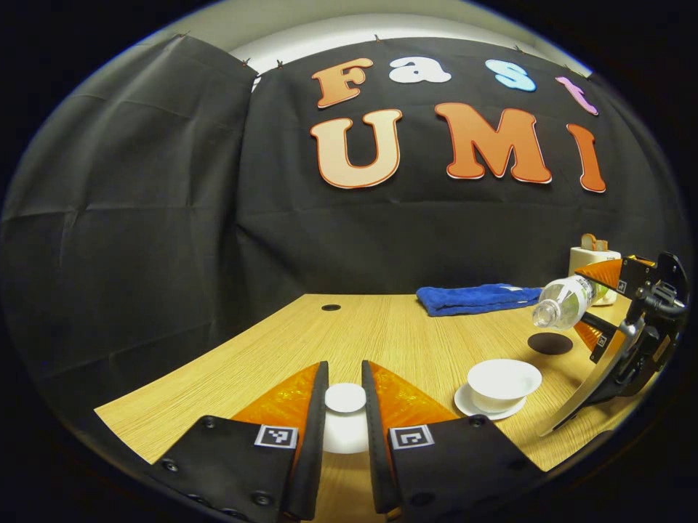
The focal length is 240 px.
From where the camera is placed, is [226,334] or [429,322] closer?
[429,322]

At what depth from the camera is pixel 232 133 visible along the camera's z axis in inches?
27.77

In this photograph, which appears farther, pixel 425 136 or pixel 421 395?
pixel 425 136

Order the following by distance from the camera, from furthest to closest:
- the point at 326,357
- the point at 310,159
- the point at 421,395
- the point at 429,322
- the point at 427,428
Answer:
the point at 310,159 > the point at 429,322 > the point at 326,357 > the point at 421,395 > the point at 427,428

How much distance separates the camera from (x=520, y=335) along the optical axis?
0.357 metres

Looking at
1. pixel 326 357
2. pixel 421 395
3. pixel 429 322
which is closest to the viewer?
pixel 421 395

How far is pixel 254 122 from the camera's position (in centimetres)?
77.6

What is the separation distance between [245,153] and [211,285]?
2.034 ft

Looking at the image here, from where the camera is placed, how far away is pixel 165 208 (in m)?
0.465

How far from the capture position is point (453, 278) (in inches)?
26.76

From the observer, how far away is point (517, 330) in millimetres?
387

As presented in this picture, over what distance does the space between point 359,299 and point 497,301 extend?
1.374 ft

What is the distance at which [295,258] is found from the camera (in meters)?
0.818

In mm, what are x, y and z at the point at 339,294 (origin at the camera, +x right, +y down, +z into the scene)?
(-31, 131, 801)

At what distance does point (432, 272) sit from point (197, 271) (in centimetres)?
70.4

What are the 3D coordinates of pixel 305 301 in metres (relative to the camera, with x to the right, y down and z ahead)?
(-0.142, 0.148, 0.743)

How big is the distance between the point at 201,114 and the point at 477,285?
3.780 feet

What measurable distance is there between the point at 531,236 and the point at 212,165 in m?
1.074

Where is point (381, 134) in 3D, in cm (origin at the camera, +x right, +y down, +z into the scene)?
(11.1, -48.4, 67.0)

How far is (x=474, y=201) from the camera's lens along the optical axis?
0.616 metres

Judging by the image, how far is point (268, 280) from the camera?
0.852 meters

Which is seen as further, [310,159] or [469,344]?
[310,159]

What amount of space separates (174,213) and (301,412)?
65.8cm
